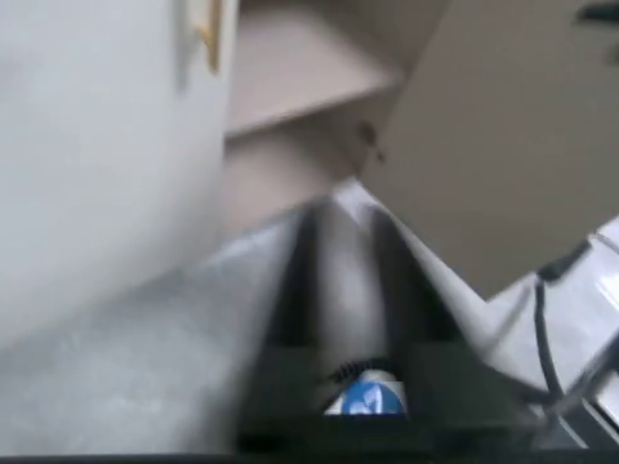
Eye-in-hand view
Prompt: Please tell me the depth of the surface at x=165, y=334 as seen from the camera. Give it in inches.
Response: About 30.2 inches.

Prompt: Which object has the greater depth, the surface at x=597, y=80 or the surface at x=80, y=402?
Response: The surface at x=80, y=402.

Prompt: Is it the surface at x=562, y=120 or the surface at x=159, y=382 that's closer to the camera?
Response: The surface at x=562, y=120.

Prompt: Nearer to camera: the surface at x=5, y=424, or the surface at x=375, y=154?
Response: The surface at x=5, y=424.

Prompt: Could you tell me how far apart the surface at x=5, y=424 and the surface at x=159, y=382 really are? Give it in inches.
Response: About 8.8 inches.

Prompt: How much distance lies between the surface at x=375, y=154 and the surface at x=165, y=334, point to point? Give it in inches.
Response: About 21.8 inches.

